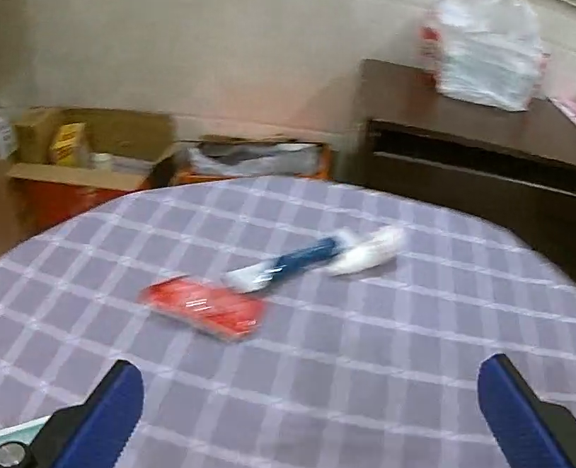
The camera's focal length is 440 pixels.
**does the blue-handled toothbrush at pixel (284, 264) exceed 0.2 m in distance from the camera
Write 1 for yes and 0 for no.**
1

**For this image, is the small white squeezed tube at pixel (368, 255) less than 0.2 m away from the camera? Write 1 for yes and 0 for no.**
0

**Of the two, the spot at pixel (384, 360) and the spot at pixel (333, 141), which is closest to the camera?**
The spot at pixel (384, 360).

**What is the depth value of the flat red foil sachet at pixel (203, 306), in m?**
About 0.266 m.

